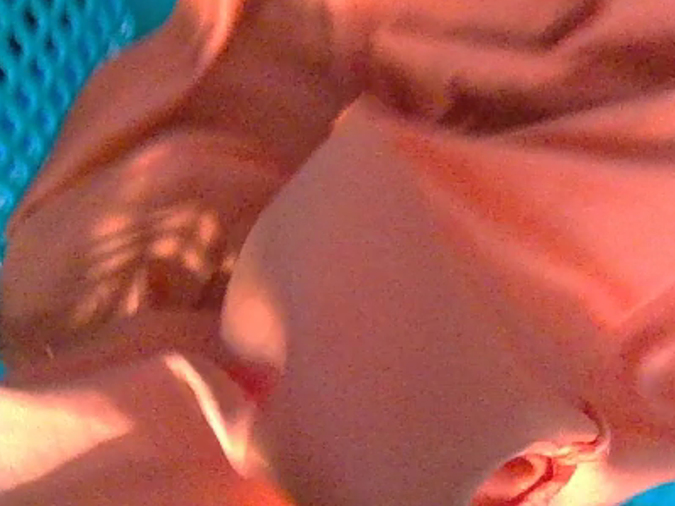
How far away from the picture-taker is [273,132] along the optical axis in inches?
9.63

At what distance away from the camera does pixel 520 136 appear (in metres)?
0.20

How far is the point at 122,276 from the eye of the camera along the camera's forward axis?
0.22 metres

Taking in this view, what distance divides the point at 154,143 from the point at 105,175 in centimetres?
2.0

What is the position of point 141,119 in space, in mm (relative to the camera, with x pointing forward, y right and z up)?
(229, -66, 45)

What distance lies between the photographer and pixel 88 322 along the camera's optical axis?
0.22 m

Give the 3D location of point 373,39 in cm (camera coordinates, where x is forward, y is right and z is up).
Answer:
(23.0, 1.2, 7.2)

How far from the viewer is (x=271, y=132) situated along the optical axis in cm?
24.4

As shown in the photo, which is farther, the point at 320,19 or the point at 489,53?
the point at 320,19

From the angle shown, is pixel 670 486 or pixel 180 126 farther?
pixel 670 486

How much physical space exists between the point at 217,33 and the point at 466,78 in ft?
0.28

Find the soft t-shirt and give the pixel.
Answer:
[481, 334]

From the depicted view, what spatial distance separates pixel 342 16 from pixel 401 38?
2.5 cm

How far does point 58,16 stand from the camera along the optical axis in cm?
23.2

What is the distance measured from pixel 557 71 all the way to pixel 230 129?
11.2 centimetres

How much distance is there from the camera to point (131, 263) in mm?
223

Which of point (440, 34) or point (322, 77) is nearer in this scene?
point (440, 34)

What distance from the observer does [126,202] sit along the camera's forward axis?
0.22 m
